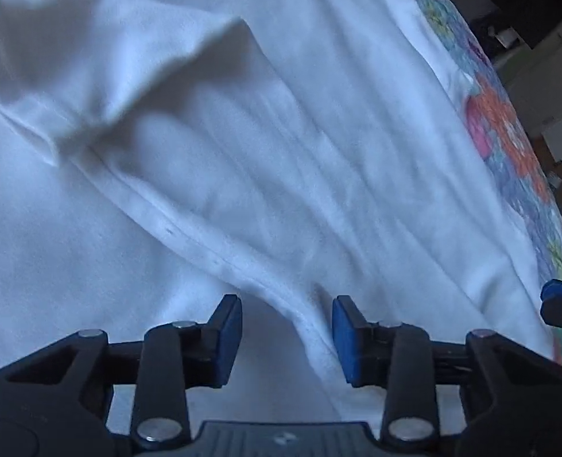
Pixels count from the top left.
**Question:** Depth reading at the point at (152, 239)? I need it in cm.
**Answer:** 16cm

**Question:** Depth reading at the point at (128, 123)? I need it in cm.
**Answer:** 16cm

**Question:** Depth reading at the point at (268, 298)? I need it in cm.
**Answer:** 16cm

**Question:** Depth reading at the point at (340, 185)? I need it in cm.
**Answer:** 23cm

